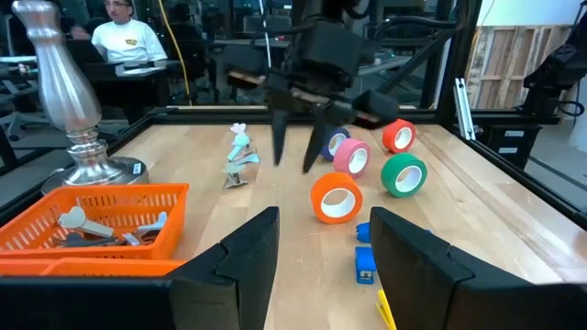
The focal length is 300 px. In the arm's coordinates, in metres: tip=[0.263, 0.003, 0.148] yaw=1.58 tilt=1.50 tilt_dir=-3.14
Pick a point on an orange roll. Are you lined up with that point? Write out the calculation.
Orange roll: at (337, 181)
Spot straight below the gripper: below the image
Error right in the image ≈ 0.042 m
Error up in the image ≈ 0.233 m
Image right, in the arm's axes = (cos(yaw), sin(yaw)) = (cos(1.58), sin(1.58)) = (-0.009, 1.000)
Image up, in the arm's axes = (-sin(yaw), cos(yaw)) = (-1.000, -0.009)
Move = error right × image right + error up × image up = 0.042 × (-0.009, 1.000) + 0.233 × (-1.000, -0.009) = (-0.233, 0.040) m
Goal = tip + move = (0.263, 0.003) + (-0.233, 0.040) = (0.030, 0.043) m
Length of the move = √((-0.233)² + 0.040²) = 0.236 m
Lined up (within 0.02 m)? 0.236 ≥ 0.02, so no
